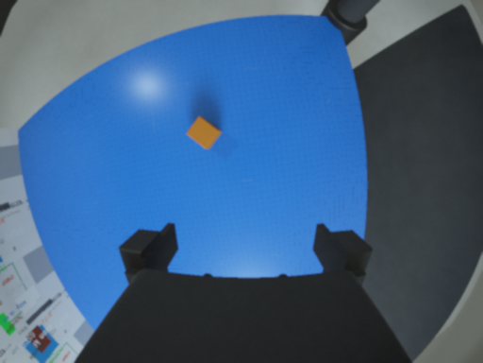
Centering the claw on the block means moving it 60 mm left and 83 mm up.
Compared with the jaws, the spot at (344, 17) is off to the right.
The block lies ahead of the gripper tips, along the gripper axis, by 149 mm.
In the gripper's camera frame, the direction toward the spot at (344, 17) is up.
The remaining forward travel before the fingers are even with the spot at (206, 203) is 179 mm.
